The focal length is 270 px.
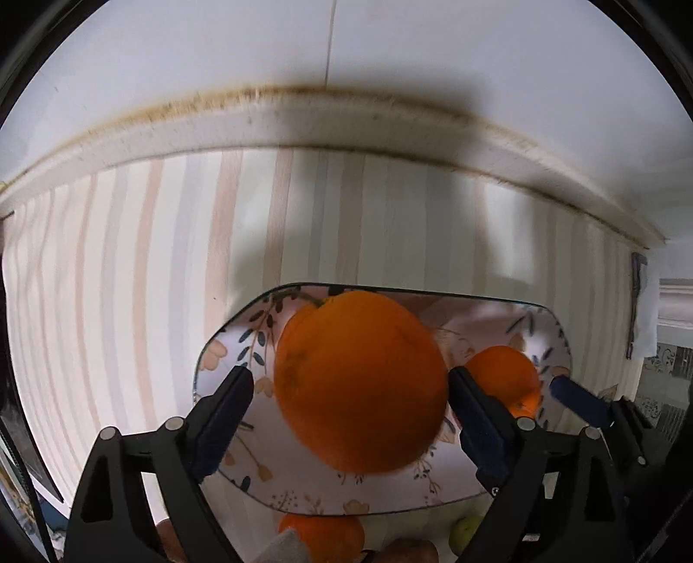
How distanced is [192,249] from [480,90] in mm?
206

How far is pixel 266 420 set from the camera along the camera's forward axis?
0.137 metres

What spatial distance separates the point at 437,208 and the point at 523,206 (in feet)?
0.273

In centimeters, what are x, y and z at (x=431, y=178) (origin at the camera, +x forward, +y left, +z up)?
(15.9, -5.5, 7.7)

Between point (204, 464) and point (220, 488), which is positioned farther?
point (220, 488)

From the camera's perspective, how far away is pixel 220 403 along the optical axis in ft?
0.263

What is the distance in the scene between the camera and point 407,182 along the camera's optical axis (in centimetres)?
15.8

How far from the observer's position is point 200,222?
0.143m

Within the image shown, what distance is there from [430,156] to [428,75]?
6.1 cm

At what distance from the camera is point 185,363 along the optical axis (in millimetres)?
144

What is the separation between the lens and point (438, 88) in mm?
116

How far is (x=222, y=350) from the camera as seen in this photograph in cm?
12.7

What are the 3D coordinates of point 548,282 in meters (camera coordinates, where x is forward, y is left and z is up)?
(0.174, -0.165, 0.009)

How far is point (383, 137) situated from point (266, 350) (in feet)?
0.495

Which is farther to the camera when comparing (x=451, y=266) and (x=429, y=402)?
(x=451, y=266)

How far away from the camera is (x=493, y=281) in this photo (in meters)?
0.168

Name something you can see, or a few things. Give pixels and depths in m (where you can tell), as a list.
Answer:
- stained ledge [302, 126]: 0.145 m
- large orange [359, 381]: 0.086 m
- floral plate [243, 346]: 0.134 m
- green fruit [466, 532]
